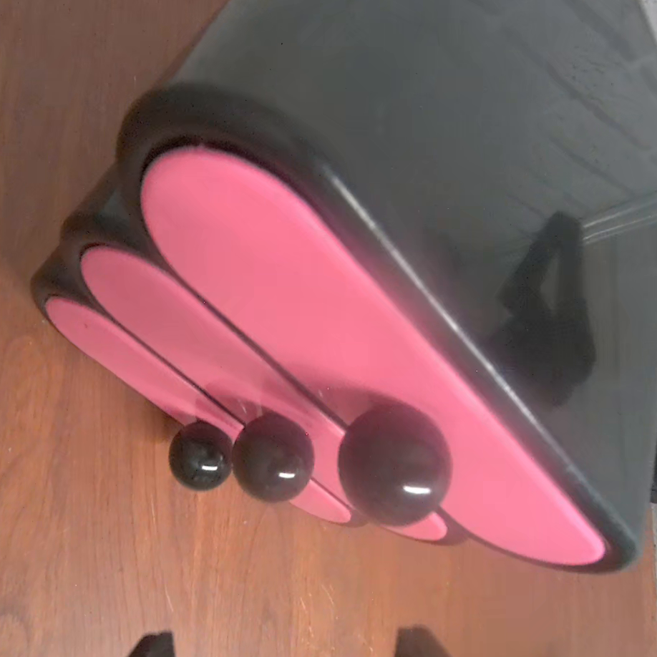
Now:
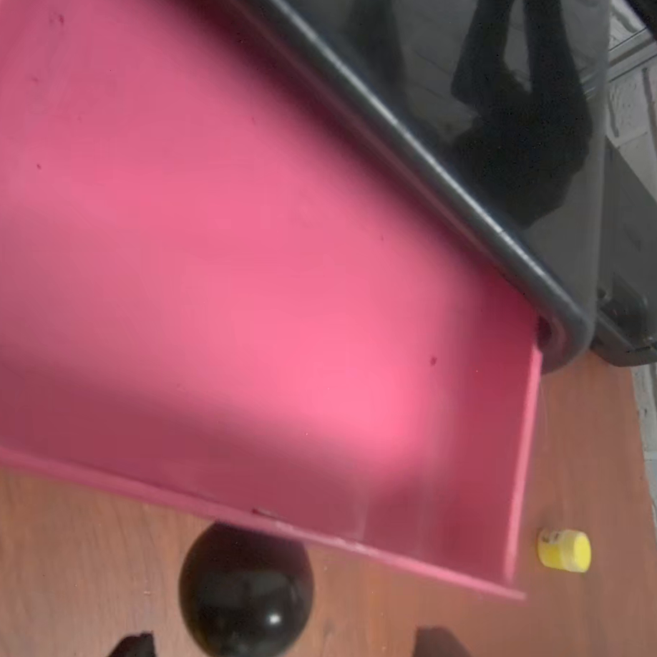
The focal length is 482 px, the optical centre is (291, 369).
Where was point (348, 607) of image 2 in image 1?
out of view
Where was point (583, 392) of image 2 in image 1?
hidden
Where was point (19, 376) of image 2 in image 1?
moved
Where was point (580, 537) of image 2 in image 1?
out of view
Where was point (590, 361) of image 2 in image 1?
hidden
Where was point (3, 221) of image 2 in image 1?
moved
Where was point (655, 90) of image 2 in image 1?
out of view
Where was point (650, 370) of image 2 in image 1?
out of view
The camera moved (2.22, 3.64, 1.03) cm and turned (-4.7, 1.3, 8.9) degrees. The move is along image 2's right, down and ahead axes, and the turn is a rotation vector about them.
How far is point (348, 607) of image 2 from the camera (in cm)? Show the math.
Same point in image 1: out of view, so can't triangulate
Depth by eye ≈ 30.8 cm
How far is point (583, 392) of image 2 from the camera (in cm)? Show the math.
Same point in image 1: hidden, so can't triangulate
Depth by eye ≈ 52.9 cm
